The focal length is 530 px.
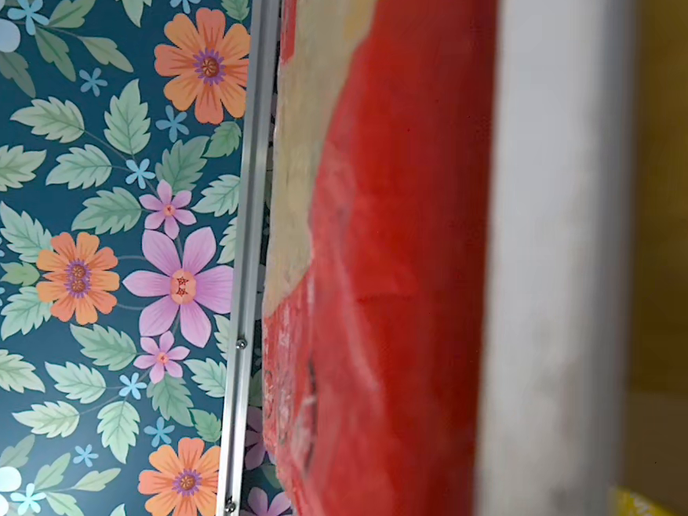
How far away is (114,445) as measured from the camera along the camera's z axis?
706 mm

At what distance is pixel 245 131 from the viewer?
2.155 ft

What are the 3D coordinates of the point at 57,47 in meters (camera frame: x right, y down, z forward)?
(-0.314, -0.219, 0.644)

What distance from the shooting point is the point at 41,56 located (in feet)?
2.110

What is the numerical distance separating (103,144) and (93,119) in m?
0.027

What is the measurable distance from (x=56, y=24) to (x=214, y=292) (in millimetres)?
329

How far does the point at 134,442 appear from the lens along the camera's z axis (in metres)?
0.710

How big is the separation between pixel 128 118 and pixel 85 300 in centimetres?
21.4

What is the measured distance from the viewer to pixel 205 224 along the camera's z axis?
27.21 inches

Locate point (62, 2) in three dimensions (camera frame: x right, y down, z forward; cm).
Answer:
(-30.6, -26.3, 64.0)

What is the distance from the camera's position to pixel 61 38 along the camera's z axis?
25.35 inches

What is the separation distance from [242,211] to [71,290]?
226mm

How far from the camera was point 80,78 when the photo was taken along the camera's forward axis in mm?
651

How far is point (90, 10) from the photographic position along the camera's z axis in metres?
0.644

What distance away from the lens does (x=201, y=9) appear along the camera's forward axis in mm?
660

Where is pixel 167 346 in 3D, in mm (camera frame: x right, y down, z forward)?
(-221, 109, 702)
